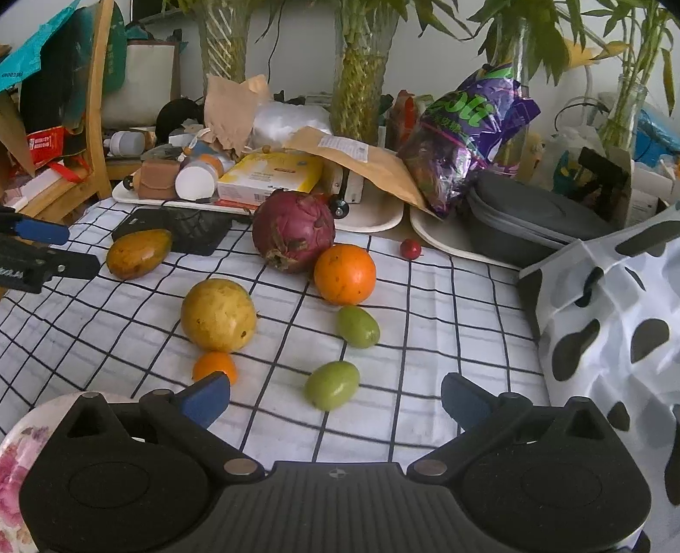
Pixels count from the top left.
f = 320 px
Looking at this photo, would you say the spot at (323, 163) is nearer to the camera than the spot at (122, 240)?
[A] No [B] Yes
A

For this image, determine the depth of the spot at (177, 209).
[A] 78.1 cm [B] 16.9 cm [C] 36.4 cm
C

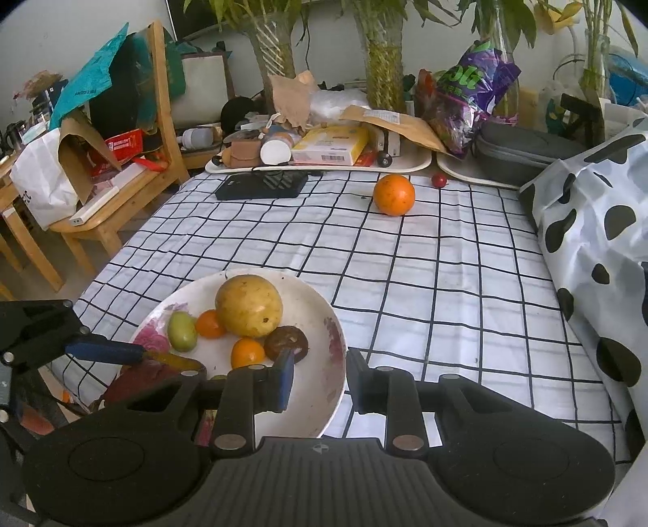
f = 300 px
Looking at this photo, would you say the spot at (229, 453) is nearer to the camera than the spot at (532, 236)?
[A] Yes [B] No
A

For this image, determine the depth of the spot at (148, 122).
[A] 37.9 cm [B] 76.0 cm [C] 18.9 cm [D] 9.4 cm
B

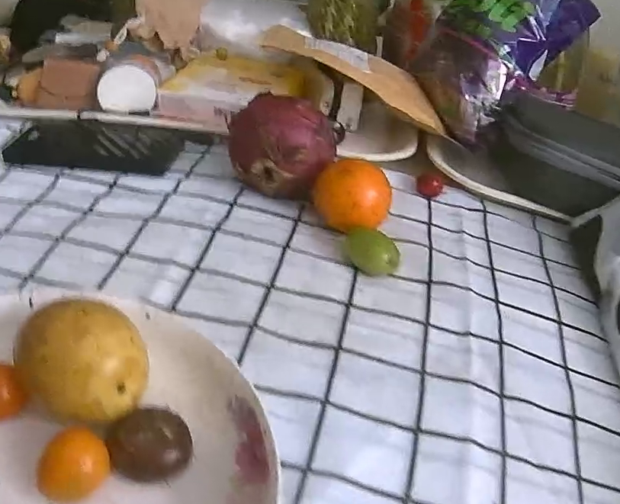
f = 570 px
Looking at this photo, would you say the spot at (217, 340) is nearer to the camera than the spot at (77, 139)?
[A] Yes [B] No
A

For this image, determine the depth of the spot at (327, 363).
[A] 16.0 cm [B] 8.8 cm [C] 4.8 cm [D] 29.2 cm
D

